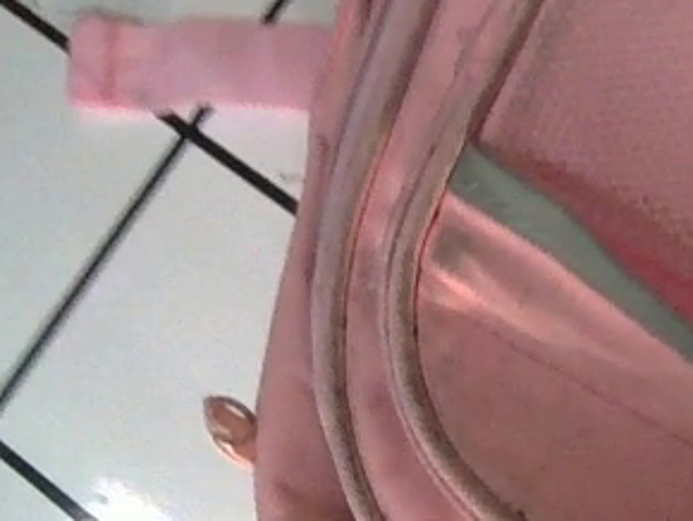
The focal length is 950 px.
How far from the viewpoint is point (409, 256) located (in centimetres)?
15.8

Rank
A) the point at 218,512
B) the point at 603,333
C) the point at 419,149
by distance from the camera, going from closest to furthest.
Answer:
1. the point at 603,333
2. the point at 419,149
3. the point at 218,512

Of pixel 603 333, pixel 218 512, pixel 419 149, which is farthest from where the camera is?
pixel 218 512

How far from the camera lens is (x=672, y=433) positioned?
141 mm

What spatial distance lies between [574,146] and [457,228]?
0.024m

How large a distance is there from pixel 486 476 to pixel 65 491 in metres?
0.151

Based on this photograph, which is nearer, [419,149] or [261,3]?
[419,149]

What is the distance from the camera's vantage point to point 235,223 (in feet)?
0.858

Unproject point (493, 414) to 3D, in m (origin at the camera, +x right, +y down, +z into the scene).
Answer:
(0.024, 0.025, 0.151)

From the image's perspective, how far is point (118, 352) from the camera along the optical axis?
265 millimetres

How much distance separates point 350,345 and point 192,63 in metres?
0.127

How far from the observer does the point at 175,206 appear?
0.877ft

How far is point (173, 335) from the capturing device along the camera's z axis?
261mm

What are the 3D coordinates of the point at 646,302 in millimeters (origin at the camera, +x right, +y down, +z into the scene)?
(45, 6, 138)

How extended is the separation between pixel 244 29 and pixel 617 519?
6.97 inches

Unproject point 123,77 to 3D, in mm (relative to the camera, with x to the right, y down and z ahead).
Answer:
(-60, -49, 278)

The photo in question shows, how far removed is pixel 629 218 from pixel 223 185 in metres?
0.140

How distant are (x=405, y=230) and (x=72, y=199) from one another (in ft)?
0.474

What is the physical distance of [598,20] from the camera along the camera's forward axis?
156mm

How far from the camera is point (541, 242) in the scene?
0.146 meters

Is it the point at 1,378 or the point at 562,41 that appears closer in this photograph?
the point at 562,41

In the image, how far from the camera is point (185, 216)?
0.266 meters

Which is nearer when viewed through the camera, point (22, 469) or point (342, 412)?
point (342, 412)
